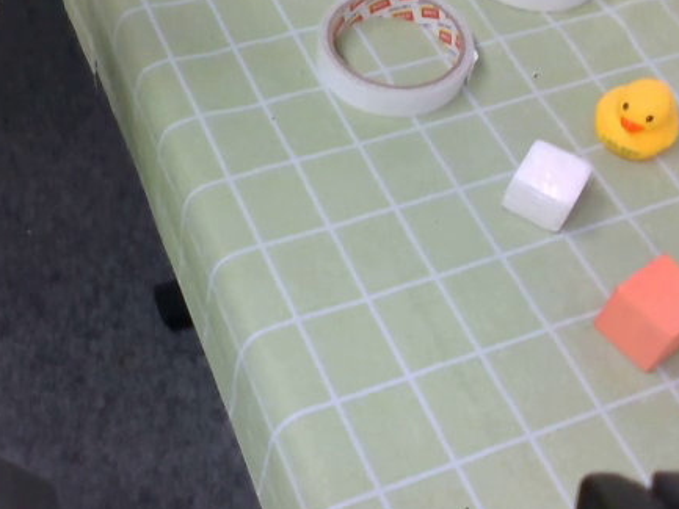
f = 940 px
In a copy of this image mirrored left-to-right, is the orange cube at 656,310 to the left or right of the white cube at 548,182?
left

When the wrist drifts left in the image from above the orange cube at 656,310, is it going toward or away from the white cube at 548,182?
toward

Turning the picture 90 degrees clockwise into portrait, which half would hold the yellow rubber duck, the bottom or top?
bottom

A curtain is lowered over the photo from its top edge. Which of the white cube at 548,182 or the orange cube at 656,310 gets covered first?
the white cube

